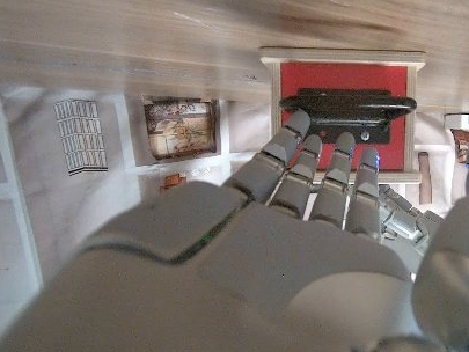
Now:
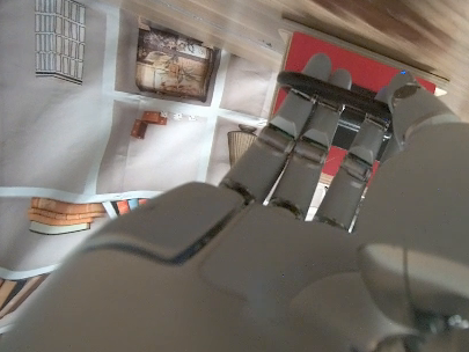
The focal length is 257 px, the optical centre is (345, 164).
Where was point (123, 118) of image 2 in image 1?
[149, 189]
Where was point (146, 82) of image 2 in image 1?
[161, 151]
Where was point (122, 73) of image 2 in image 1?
[138, 149]
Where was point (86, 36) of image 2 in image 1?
[102, 127]
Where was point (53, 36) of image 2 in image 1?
[76, 136]
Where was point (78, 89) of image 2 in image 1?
[106, 176]
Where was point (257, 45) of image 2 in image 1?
[245, 83]
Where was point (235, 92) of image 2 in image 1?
[240, 134]
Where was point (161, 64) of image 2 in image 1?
[170, 130]
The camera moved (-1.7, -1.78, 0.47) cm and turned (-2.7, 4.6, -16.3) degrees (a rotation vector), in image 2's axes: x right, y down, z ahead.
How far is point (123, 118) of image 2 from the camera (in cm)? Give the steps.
In image 1: (149, 189)
Lens distortion: small
With the camera's turn undone = (149, 189) rotated by (2.7, -4.6, 16.3) degrees = (117, 115)
Disparity in x = 117 - 123 = -6 px, too small to triangulate
Estimated depth ~ 52.9 cm
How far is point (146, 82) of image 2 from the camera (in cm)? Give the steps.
In image 1: (161, 151)
Lens distortion: small, but non-square pixels can throw off triangulation
Estimated depth ~ 53.1 cm
